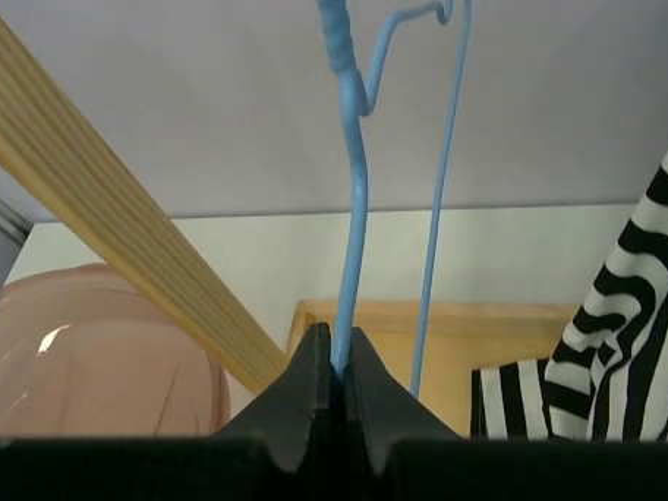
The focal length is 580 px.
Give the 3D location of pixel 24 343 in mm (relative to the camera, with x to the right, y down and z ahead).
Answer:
(-404, 121, 747)

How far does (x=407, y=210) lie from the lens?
2.443 ft

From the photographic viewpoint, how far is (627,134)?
1.881ft

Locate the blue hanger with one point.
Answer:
(359,199)

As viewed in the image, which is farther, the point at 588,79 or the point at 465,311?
the point at 465,311

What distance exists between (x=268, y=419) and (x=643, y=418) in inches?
12.63

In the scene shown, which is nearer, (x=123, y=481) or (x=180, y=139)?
(x=123, y=481)

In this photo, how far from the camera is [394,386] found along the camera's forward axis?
100 millimetres

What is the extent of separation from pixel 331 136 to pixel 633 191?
0.350 meters

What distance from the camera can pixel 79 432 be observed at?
0.690 m

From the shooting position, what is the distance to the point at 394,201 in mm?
738

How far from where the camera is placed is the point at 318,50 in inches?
21.51

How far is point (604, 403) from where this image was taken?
1.245 ft

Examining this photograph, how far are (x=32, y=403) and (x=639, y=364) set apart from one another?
698mm

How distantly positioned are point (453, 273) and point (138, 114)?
411 mm

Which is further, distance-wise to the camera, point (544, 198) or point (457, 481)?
point (544, 198)

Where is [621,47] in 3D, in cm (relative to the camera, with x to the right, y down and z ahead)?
(24.8, -17.5, 49.0)

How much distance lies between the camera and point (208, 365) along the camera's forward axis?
0.651 m
